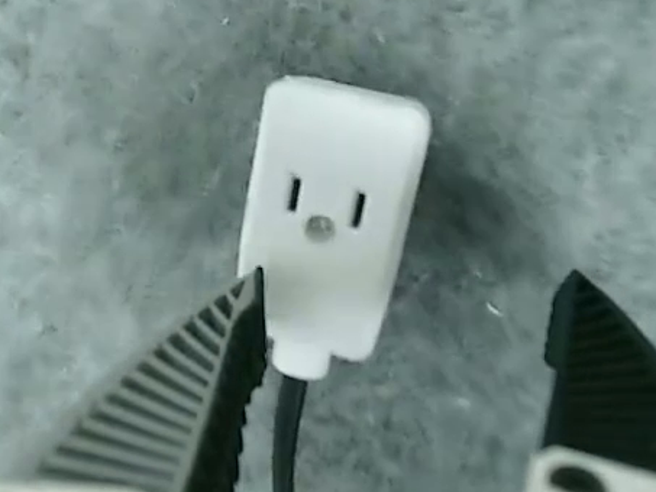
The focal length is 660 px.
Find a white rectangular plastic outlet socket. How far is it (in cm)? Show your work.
Pixel: (341, 149)
Opposite edges: (294, 377), (352, 87)
Size in the image = sqrt((352 - 294)**2 + (377 - 87)**2) = 296 px
Physical size ~ 5.1 cm
Depth = focal length * physical size / size in the image = 660 * 5.1 / 296 = 11.4 cm
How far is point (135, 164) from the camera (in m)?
0.133
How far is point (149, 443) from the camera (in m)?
0.080
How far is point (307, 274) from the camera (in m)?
0.109
